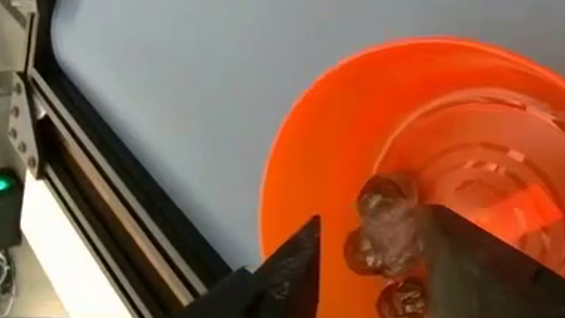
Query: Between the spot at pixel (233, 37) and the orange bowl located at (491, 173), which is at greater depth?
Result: spot at pixel (233, 37)
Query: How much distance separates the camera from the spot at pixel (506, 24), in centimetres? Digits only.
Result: 14.6
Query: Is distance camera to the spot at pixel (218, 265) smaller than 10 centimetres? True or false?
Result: False.
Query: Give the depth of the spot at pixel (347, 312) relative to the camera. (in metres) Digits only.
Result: 0.171
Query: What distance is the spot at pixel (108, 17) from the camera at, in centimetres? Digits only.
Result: 31.4
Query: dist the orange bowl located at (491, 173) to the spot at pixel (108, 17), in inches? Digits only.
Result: 10.2
